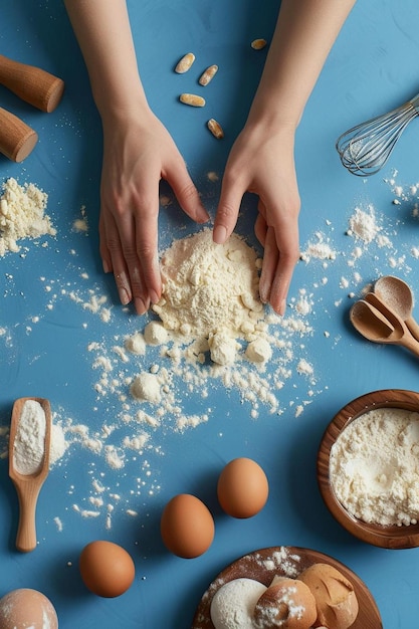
25cm of clearance, enough for the pile of white flour at [210, 287]?
yes
what length is the wooden scoop filled with flour at [29, 462]
Measure in centimeters. Digits only.
13.6
What does the brown egg at [187, 527] measure across, in centimeters? Digits only.
4.6
How wide do my fingers need to spread to hold the wooden scoop filled with flour at [29, 462], in centimeters? Digits only.
3.4
Range to the wooden scoop filled with flour at [29, 462], in centimeters? Digits only.
101.8
